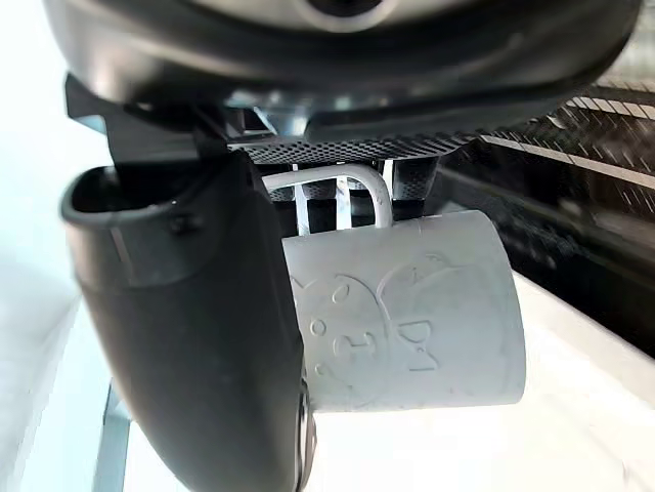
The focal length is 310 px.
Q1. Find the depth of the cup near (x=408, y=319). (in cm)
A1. ~9.2 centimeters

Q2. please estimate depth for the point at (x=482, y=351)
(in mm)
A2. ~91 millimeters

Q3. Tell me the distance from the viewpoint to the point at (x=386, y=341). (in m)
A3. ~0.092 meters

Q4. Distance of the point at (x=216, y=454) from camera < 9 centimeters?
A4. yes

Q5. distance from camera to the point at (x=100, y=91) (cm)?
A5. ~4.6 centimeters

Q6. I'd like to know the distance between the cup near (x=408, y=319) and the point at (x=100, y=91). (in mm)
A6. ~85 millimeters

